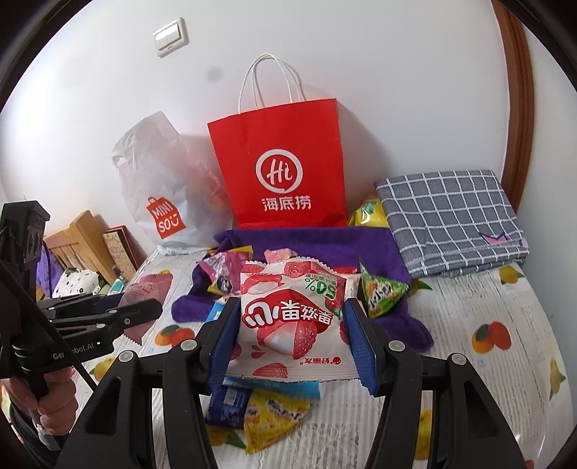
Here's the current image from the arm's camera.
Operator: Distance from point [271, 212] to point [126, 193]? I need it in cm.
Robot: Approx. 34.7 centimetres.
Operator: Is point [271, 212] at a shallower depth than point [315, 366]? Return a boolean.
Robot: False
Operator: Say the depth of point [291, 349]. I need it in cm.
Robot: Approx. 9.6 centimetres.
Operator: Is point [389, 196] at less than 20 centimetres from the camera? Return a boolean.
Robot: False
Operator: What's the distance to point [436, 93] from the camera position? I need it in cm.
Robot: Approx. 30.8 centimetres.
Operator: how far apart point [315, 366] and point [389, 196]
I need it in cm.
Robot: Approx. 39.8 centimetres.
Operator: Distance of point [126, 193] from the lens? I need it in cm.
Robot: Approx. 39.5 centimetres.
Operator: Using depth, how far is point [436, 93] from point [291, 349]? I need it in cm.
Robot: Approx. 51.8 centimetres.
